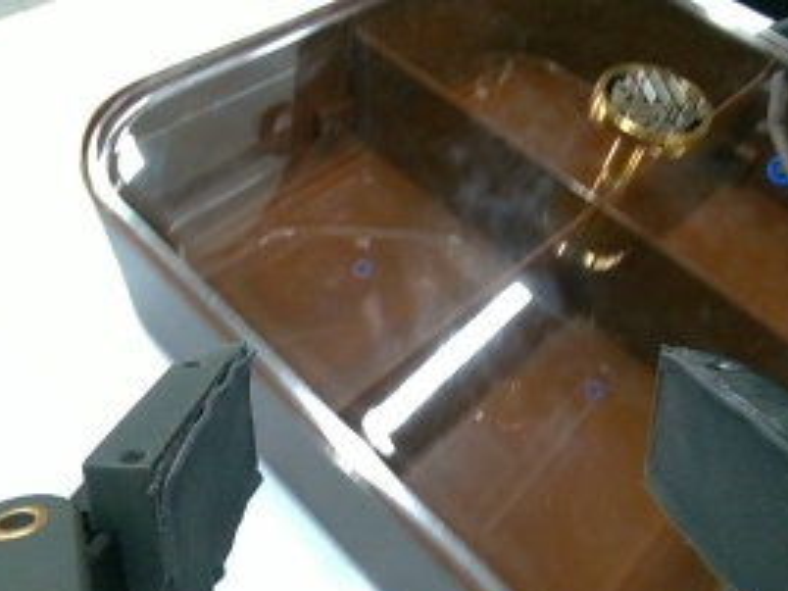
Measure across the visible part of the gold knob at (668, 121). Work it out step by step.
Physical size: about 2.9 cm
Edges: (606, 129), (708, 117)
Apparent size = sqrt((708 - 606)^2 + (129 - 117)^2) = 103 px
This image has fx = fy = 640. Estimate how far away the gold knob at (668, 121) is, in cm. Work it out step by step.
Depth = focal length * physical size / apparent size = 640 * 2.9 / 103 = 18.0 cm
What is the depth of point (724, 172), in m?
0.287
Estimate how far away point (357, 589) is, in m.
0.189
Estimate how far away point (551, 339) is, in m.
0.237
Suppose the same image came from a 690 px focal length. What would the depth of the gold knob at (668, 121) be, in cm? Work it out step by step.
Depth = focal length * physical size / apparent size = 690 * 2.9 / 103 = 19.4 cm
